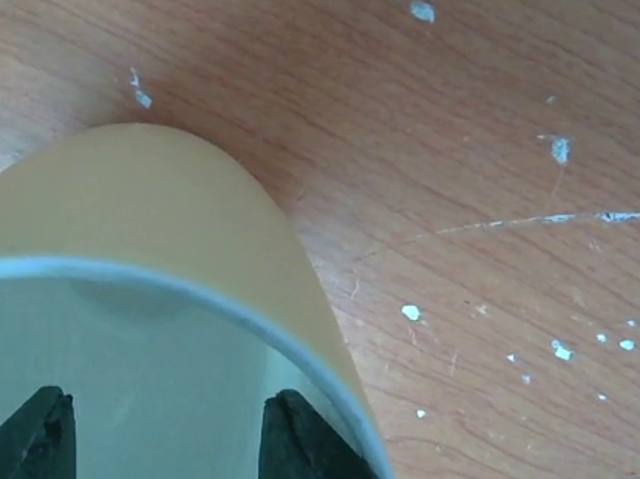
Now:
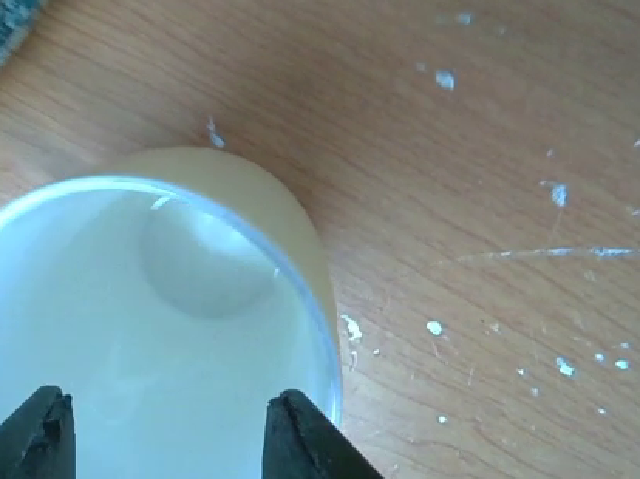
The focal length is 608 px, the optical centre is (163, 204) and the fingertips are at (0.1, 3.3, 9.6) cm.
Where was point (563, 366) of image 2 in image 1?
[559, 350]
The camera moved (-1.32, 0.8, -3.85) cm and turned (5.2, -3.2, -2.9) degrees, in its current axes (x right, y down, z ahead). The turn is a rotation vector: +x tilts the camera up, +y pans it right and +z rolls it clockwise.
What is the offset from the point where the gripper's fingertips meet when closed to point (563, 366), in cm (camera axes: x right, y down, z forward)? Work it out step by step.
Same point in image 1: (559, 350)
Lens distortion: small
Corrected for the turn = (559, 350) rotated by (-5.2, 3.2, 2.9) degrees = (612, 439)
Parallax in y = 439 - 366 = 73 px
Pixels from centre = 439 - 204 = 235 px
Depth = (focal length * move down - pixels from centre * move ahead) / parallax = (608 * 0.8 - 235 * (-3.85)) / 73 = (486.4 - (-904.75)) / 73 = 1391.15 / 73 = 19.1 cm
Right of the camera: about 12.8 cm
Down from the camera: about 5.2 cm
Offset = (right, down, depth) - fingertips = (12.8, 5.2, 19.1) - (0.1, 3.3, 9.6) = (12.7, 1.9, 9.5) cm
Is that point where the fingertips would close? no
